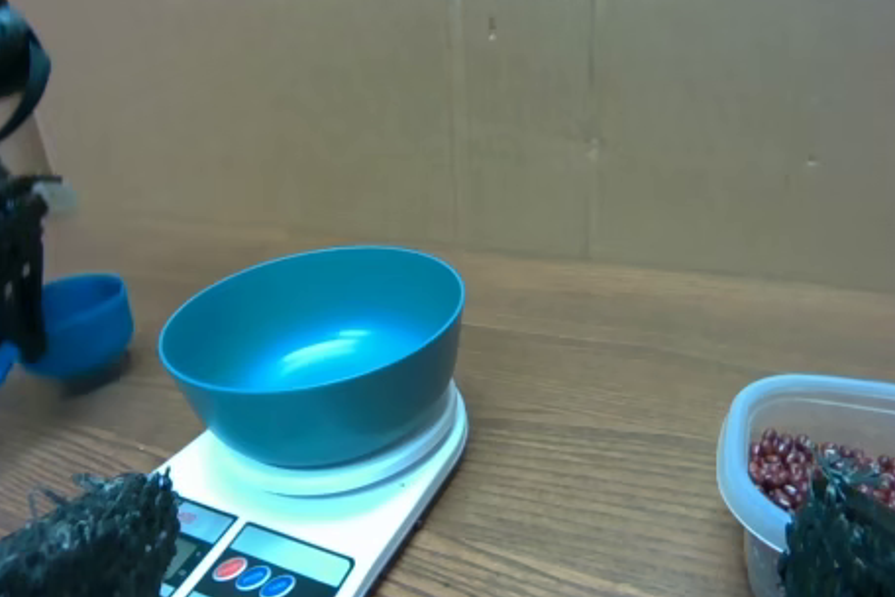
For the tool tip to get to the white scale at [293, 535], move it 0.098 m left, 0.174 m down and 0.157 m forward.
The Euclidean distance from the gripper fingertips to the small blue scoop at [89, 323] is 0.449 m.
